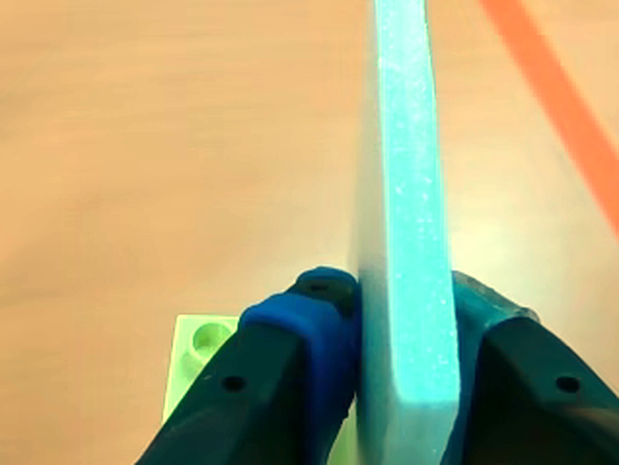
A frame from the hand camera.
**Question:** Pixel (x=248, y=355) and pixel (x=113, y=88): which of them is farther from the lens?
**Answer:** pixel (x=113, y=88)

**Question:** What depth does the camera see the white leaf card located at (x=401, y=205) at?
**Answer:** about 8.9 cm

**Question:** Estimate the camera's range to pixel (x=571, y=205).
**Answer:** about 28.6 cm

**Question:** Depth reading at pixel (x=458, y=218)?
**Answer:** about 27.8 cm

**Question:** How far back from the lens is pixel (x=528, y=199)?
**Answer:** about 28.5 cm

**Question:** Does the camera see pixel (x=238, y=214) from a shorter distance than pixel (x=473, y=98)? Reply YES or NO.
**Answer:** YES

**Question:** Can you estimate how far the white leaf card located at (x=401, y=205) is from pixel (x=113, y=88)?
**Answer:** about 23.4 cm

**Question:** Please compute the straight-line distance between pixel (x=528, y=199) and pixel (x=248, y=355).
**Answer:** about 20.9 cm

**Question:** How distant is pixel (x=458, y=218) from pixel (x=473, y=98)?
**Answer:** about 6.3 cm

